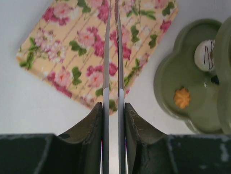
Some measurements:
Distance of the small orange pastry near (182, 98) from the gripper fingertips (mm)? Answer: Estimated at 254 mm.
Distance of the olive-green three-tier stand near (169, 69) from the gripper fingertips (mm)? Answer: Estimated at 239 mm.
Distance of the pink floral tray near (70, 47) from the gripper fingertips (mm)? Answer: Estimated at 201 mm.
